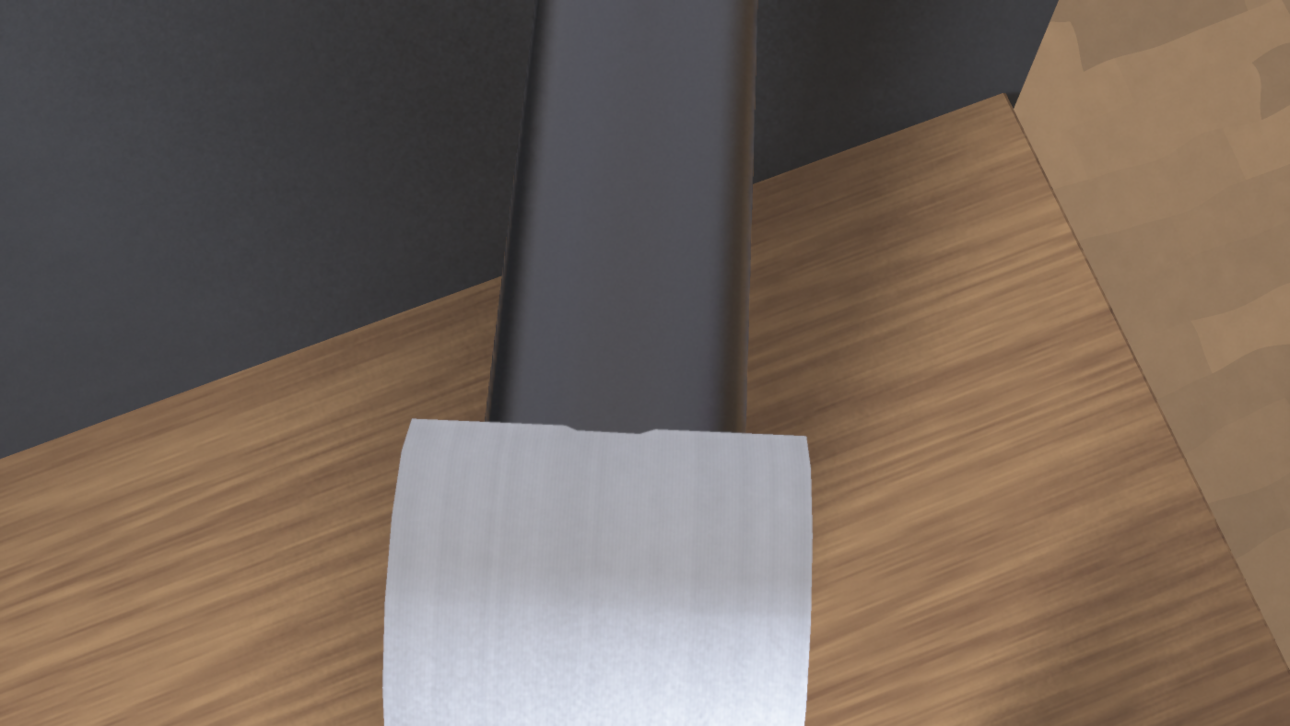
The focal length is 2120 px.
Taking depth into account, point <450, 697> and point <510, 112> are 61 centimetres apart.
Of point <510, 112> and point <549, 109>, the more remote from the camera is point <510, 112>.
Taking depth into account, point <608, 41> and point <549, 109> are 2 centimetres apart.
